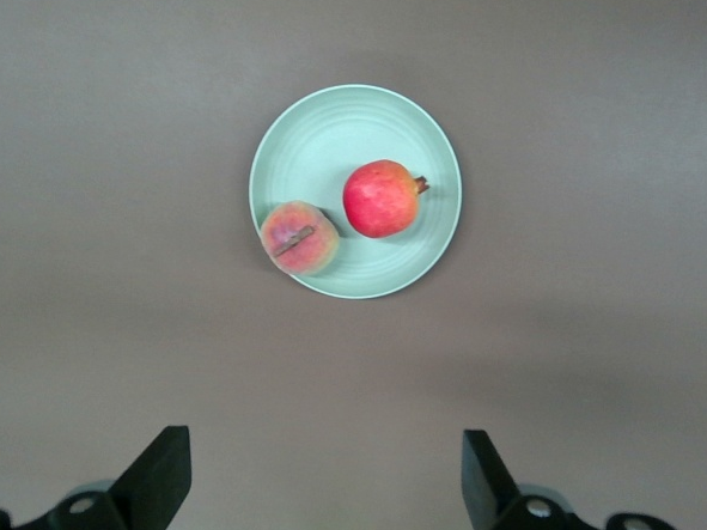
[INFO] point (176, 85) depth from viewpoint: 51cm
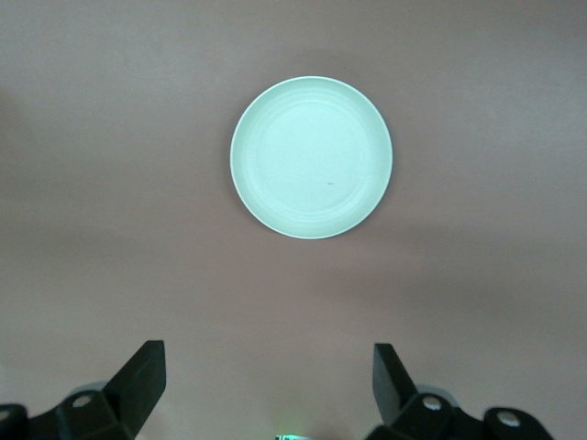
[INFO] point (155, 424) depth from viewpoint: 65cm
